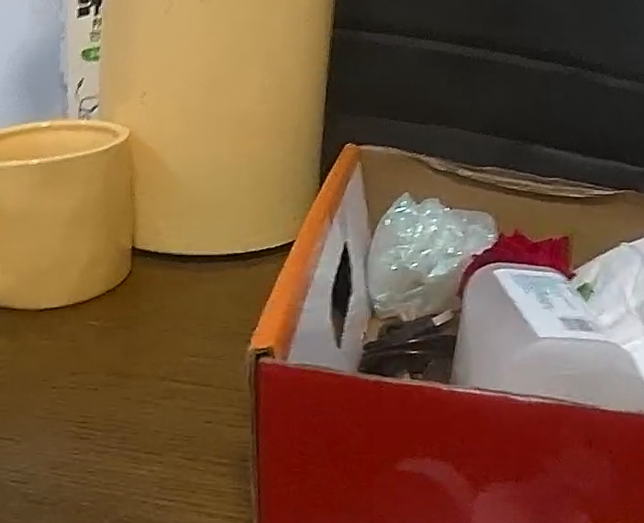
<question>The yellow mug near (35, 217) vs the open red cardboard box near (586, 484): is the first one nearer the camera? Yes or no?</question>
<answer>no</answer>
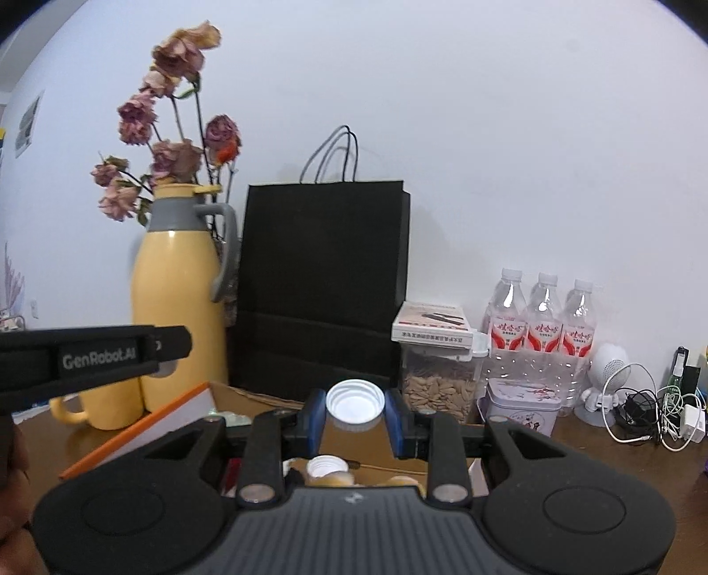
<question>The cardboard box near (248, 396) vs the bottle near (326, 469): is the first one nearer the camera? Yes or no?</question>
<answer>no</answer>
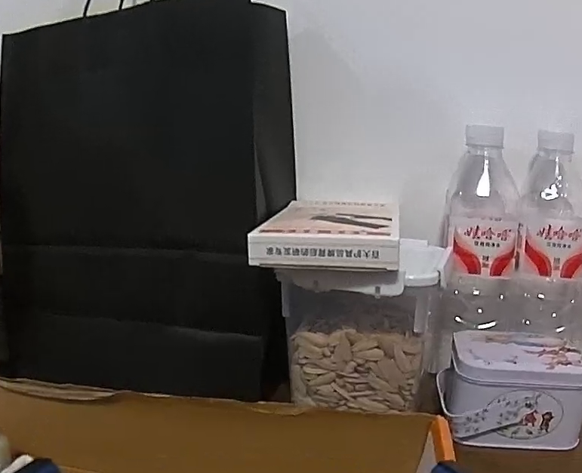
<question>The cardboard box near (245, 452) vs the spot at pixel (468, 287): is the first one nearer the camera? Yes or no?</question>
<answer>yes</answer>
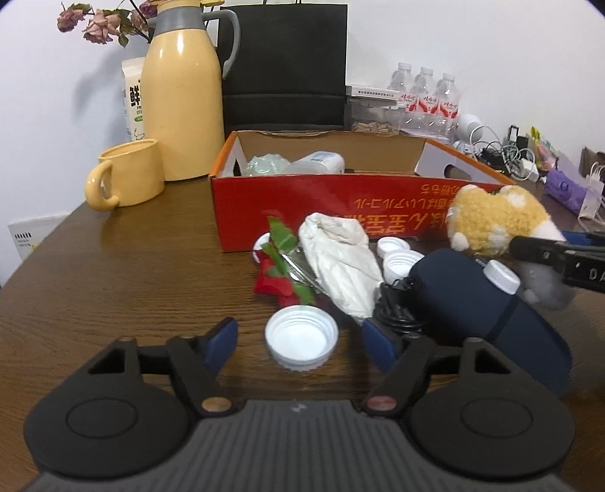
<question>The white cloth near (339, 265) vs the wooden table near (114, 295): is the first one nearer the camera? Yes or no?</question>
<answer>yes</answer>
